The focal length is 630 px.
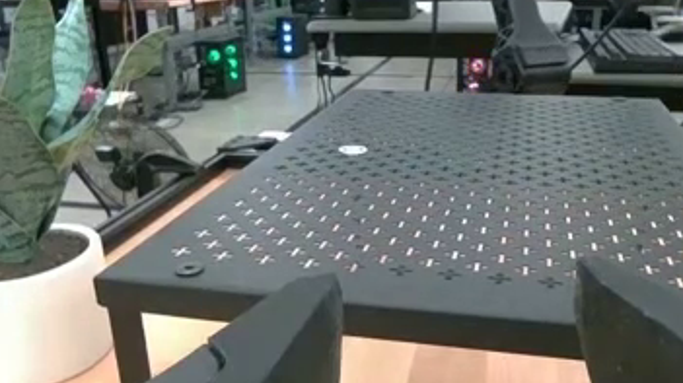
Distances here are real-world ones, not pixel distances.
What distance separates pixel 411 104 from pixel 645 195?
211 mm

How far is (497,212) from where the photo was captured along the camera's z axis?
248 millimetres

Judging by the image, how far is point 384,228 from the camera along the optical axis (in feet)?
0.793

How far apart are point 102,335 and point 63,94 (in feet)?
0.526

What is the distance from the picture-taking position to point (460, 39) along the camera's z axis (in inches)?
39.14

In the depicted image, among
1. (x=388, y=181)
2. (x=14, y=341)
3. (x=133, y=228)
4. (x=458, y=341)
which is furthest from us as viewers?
(x=133, y=228)

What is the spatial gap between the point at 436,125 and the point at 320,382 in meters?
0.311

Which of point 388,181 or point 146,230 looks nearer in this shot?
point 388,181

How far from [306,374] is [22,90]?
35.8cm

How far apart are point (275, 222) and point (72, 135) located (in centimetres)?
18.9

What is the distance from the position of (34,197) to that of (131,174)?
1.177 ft

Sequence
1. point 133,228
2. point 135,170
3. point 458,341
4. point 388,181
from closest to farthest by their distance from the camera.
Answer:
point 458,341
point 388,181
point 133,228
point 135,170

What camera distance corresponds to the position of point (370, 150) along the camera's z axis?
13.61 inches

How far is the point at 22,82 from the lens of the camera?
1.243 ft

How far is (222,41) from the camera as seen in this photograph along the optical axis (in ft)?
12.811

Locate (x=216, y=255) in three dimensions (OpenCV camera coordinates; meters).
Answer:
(-0.043, 0.022, 0.227)

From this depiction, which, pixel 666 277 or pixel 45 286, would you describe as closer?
pixel 666 277

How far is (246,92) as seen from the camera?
12.818 feet

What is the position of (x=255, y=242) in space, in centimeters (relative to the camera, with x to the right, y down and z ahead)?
(-3.1, 1.8, 23.6)

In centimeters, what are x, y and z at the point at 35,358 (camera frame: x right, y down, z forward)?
(-18.4, 10.1, 40.0)

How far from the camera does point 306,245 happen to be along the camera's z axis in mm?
232

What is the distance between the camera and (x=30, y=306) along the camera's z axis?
389 mm

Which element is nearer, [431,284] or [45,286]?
[431,284]
